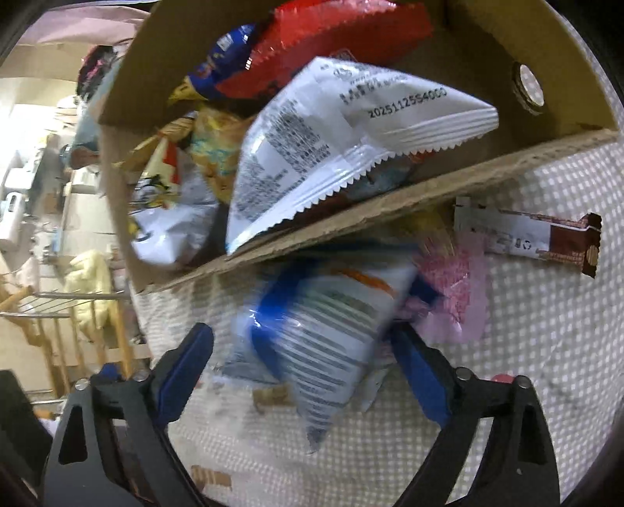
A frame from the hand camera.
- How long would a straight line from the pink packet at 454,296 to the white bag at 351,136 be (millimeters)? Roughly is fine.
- Around 90 millimetres
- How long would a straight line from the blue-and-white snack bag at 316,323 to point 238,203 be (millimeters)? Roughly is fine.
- Around 54 millimetres
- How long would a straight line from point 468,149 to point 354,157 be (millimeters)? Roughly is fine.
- Around 75 millimetres
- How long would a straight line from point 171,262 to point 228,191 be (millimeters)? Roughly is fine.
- Around 64 millimetres
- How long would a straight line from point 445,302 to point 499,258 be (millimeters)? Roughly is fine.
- Around 36 millimetres
